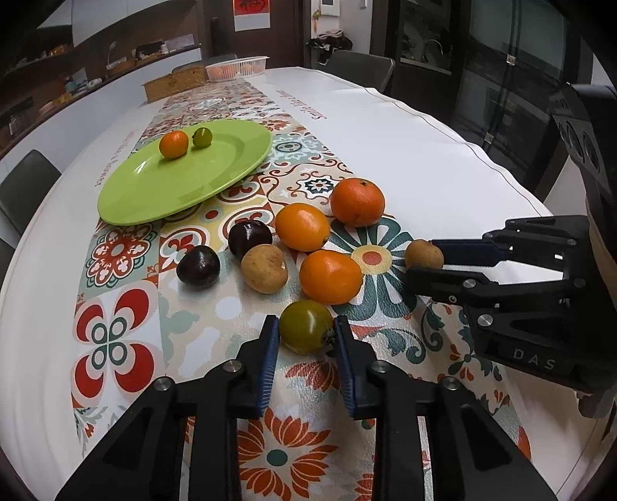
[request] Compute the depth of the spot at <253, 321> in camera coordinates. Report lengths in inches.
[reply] 5.3 in
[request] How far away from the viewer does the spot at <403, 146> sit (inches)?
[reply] 10.9 in
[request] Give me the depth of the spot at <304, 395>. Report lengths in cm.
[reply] 10.8 cm
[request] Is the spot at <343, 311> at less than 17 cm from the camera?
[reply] yes
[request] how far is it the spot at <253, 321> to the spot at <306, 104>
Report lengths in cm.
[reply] 42.3 cm
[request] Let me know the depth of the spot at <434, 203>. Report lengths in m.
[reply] 0.202 m
